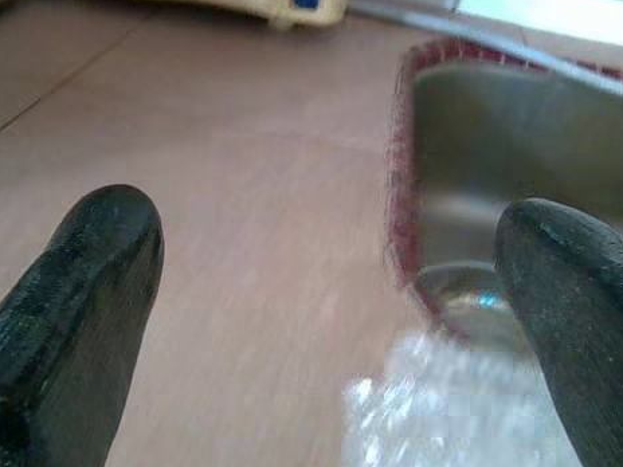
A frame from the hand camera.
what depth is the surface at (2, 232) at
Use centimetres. Roughly 20.2 cm from the viewpoint.
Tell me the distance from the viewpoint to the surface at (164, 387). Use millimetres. About 166 mm from the camera.
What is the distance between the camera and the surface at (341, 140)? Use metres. Somewhere near 0.289 m.
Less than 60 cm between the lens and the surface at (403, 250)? yes
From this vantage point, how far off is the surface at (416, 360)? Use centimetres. About 14.7 cm from the camera.
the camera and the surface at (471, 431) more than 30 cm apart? no
